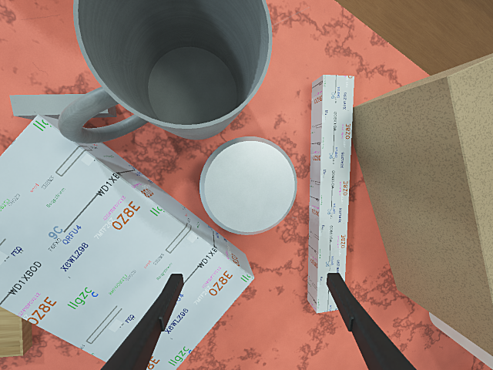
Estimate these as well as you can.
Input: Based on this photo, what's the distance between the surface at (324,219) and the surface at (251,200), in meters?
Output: 0.082 m
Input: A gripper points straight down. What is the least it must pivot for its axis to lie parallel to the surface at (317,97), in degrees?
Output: 0°
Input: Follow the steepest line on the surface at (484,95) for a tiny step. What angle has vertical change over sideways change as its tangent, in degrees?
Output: 0°
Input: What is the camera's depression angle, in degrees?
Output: 77°
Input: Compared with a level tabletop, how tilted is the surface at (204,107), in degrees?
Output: 0°
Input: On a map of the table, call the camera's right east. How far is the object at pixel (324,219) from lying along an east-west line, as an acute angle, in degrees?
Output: 89°
